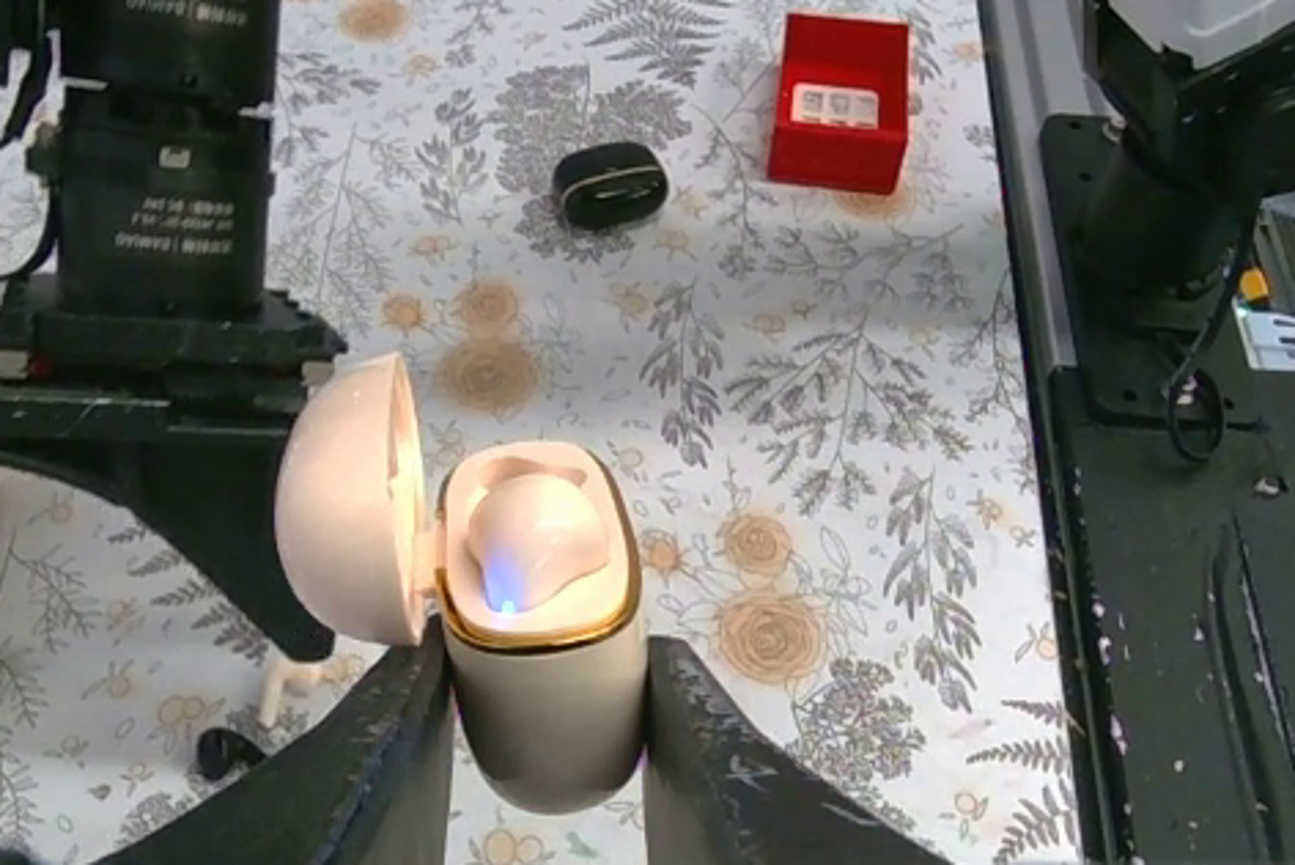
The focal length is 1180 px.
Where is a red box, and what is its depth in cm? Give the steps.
Position in the image: (843, 50)
Edges: (778, 96), (906, 110)
Size in the image = sqrt((906 - 778)^2 + (110 - 96)^2) = 129 px
Actual size: about 6.4 cm
Distance from the camera = focal length * actual size / size in the image = 1180 * 6.4 / 129 = 58.5 cm
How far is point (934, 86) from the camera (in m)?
0.637
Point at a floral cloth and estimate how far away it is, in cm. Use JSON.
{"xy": [764, 344], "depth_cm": 53.2}
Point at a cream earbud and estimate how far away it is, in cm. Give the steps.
Position in the image: (536, 531)
Edges: (479, 563), (595, 506)
Size in the image = sqrt((595 - 479)^2 + (563 - 506)^2) = 129 px
Actual size: about 1.4 cm
Distance from the camera = focal length * actual size / size in the image = 1180 * 1.4 / 129 = 12.8 cm
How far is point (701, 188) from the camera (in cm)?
59.1
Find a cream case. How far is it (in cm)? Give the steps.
Position in the image: (374, 550)
Edges: (312, 398), (641, 717)
Size in the image = sqrt((641 - 312)^2 + (717 - 398)^2) = 458 px
Actual size: about 5.1 cm
Distance from the camera = focal length * actual size / size in the image = 1180 * 5.1 / 458 = 13.1 cm
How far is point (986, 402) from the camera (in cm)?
51.0
